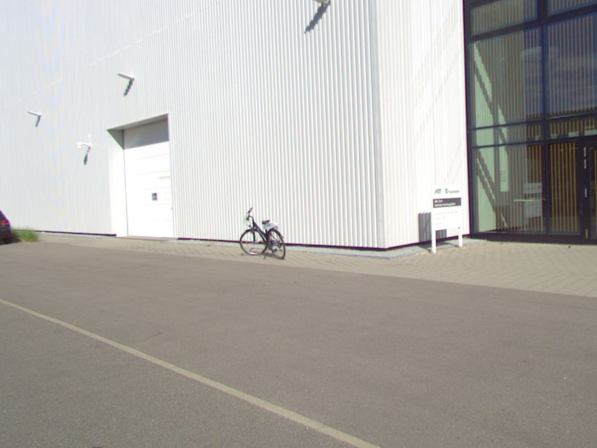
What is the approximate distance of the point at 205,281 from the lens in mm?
9869

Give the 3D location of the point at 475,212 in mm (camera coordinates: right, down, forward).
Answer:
(5017, -312, 14401)

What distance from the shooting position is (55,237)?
25937mm

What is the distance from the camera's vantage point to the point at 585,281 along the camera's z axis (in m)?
7.54

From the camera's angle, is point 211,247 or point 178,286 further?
point 211,247

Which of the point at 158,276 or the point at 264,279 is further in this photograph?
the point at 158,276

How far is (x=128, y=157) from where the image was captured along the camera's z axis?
72.8ft

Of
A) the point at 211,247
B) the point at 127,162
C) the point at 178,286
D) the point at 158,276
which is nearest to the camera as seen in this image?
the point at 178,286

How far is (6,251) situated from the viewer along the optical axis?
19.8 meters

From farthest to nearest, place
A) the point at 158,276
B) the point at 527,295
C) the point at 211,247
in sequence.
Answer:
the point at 211,247 > the point at 158,276 > the point at 527,295

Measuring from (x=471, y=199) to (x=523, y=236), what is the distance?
5.56 feet

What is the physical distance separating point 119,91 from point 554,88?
52.3 ft

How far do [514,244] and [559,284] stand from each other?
5.76 metres

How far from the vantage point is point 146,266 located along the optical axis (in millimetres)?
12923

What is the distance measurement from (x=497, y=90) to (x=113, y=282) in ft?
33.8

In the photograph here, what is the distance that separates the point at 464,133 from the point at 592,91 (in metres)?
3.36

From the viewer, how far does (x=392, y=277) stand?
888 centimetres

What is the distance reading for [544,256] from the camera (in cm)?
1034

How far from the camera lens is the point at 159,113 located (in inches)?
734

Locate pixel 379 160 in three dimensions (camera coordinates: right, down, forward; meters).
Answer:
(1.84, -1.40, 11.55)

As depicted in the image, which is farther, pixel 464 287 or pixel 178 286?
pixel 178 286

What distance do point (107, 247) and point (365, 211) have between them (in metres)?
10.6

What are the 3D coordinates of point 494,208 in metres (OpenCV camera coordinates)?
(5.90, -0.45, 15.24)
